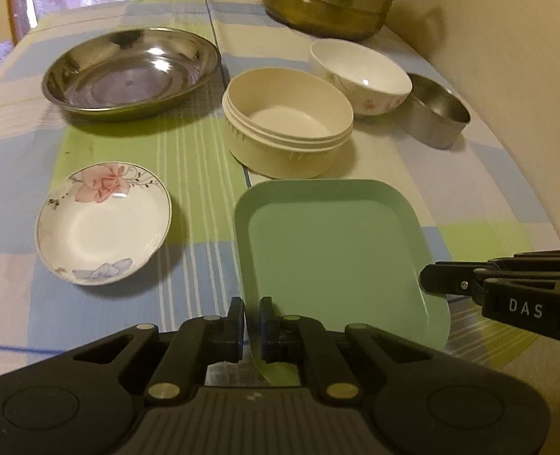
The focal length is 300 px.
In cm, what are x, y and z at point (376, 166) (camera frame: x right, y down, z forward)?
(10.2, -6.4, 30.4)

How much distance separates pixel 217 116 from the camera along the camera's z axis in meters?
0.30

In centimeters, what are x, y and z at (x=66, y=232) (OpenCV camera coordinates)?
(-15.9, 0.3, 18.8)

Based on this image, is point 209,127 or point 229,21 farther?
point 229,21

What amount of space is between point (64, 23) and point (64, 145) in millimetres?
438

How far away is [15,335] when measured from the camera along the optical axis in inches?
5.61

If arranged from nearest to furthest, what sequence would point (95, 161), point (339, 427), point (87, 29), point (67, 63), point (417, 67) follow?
point (339, 427)
point (95, 161)
point (67, 63)
point (87, 29)
point (417, 67)

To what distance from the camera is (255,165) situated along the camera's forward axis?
0.26 m

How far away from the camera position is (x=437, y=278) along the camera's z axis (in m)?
0.19

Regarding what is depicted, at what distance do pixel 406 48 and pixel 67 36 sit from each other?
0.71 m

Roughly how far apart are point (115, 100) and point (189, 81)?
3.47 inches

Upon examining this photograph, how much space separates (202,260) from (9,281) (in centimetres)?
15.8

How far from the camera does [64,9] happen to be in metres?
0.94

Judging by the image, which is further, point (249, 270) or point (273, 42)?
point (273, 42)

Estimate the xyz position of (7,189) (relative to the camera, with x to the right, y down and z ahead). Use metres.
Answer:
(-0.252, -0.037, 0.198)

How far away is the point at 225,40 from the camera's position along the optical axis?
1.356 ft

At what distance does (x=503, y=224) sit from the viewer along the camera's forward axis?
1.017ft

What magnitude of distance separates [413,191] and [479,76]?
0.40 meters

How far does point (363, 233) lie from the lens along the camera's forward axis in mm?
219

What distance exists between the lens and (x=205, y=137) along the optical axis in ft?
0.92

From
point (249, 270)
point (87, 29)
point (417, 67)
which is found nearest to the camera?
point (249, 270)

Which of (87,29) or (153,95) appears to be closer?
(153,95)

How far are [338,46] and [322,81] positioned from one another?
0.11 meters
